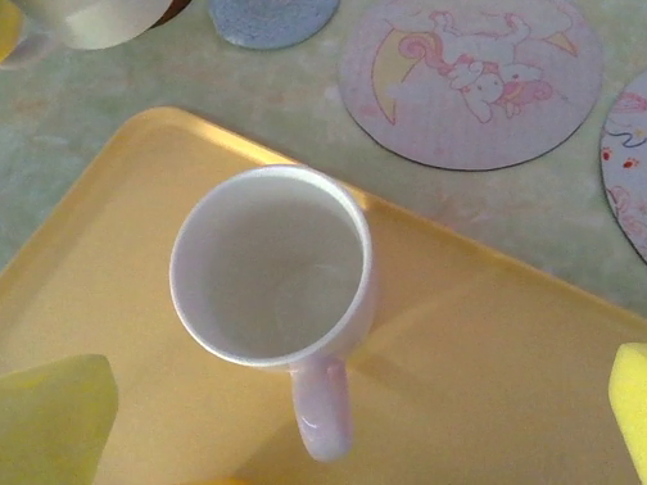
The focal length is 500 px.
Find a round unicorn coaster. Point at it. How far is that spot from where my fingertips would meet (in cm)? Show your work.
Where the fingertips would meet: pixel (362, 373), depth ≈ 9.3 cm
Round unicorn coaster: pixel (473, 71), depth ≈ 34.9 cm
Ahead = object depth − fingertip depth = 34.9 − 9.3 = 25.6 cm
Right of the fingertips ≈ 8.2 cm
Down from the fingertips ≈ -11.1 cm
Distance = √(ahead² + right² + down²) = √(25.6² + 8.2² + (-11.1)²) = 29.1 cm
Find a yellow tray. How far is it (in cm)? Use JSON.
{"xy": [479, 375], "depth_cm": 25.9}
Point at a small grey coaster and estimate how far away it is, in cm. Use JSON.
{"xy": [274, 0], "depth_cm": 40.2}
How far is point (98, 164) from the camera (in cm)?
34.4
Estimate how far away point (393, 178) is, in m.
0.32
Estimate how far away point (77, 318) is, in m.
0.30
